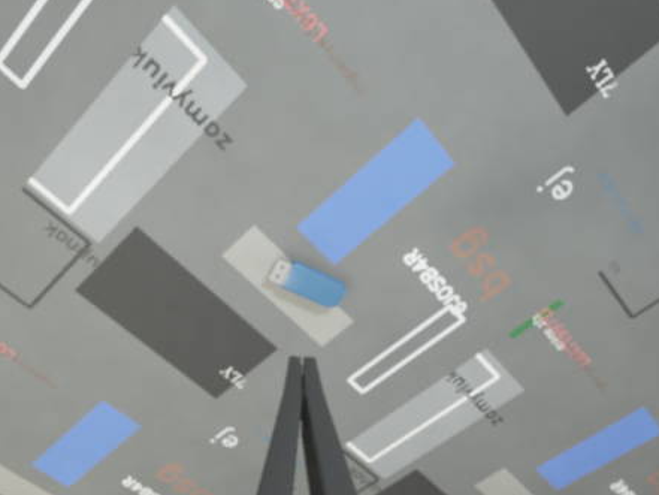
Depth-wise, how much farther is the plug @ (x=308, y=283) than the spot at (x=65, y=9) in mm?
Answer: The plug @ (x=308, y=283) sits deeper in the scene than the spot at (x=65, y=9), by 57 mm.
Depth-wise, how much farther is the spot at (x=242, y=394) than the spot at (x=570, y=148) in mm?
Answer: The spot at (x=242, y=394) sits deeper in the scene than the spot at (x=570, y=148), by 40 mm.
Depth-wise, how much farther is the spot at (x=589, y=337) than the spot at (x=377, y=217) in mm?
Answer: The spot at (x=589, y=337) sits deeper in the scene than the spot at (x=377, y=217), by 46 mm.
Distance of the spot at (x=332, y=269) relative to the plug @ (x=308, y=283) in mm?
Answer: The direct distance between the plug @ (x=308, y=283) and the spot at (x=332, y=269) works out to 17 mm.
Along the viewing direction, how far away is the spot at (x=511, y=91) in mm?
Answer: The spot at (x=511, y=91) lies at roughly 251 mm from the camera.
the depth at the spot at (x=332, y=269) in mm?
Answer: The distance from the camera to the spot at (x=332, y=269) is 278 mm.
Estimate the real-world distance between the spot at (x=65, y=9) and the spot at (x=589, y=337). Give it in mm.
Answer: From the spot at (x=65, y=9) to the spot at (x=589, y=337) it is 348 mm.
How far from the spot at (x=511, y=91) is the spot at (x=242, y=394) in mm?
Answer: The actual distance between the spot at (x=242, y=394) and the spot at (x=511, y=91) is close to 237 mm.
